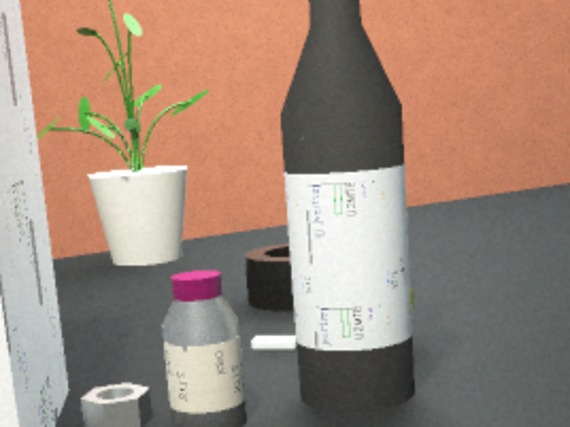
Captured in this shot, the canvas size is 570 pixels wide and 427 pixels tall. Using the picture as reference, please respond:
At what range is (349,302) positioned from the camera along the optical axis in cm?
59.4

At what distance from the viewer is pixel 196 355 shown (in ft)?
1.868

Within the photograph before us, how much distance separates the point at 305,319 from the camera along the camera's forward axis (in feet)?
2.007

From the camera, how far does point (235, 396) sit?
1.909 feet

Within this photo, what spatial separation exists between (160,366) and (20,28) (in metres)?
0.269

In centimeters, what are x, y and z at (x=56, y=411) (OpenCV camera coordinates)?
(-15.0, 13.0, 62.3)

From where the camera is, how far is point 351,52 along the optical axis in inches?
23.31

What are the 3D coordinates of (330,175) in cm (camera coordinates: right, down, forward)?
(2.7, -2.3, 58.6)

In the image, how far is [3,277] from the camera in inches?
19.54

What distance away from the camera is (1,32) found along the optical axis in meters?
0.574

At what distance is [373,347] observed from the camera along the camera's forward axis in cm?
59.8

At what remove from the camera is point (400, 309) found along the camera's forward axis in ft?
1.995

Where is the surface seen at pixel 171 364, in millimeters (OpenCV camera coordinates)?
(-69, 91, 579)
